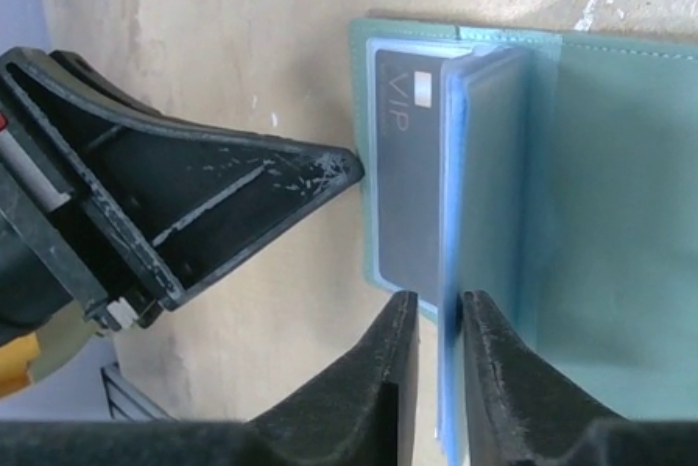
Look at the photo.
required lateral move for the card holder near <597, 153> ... Right
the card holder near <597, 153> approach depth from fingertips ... 4 cm
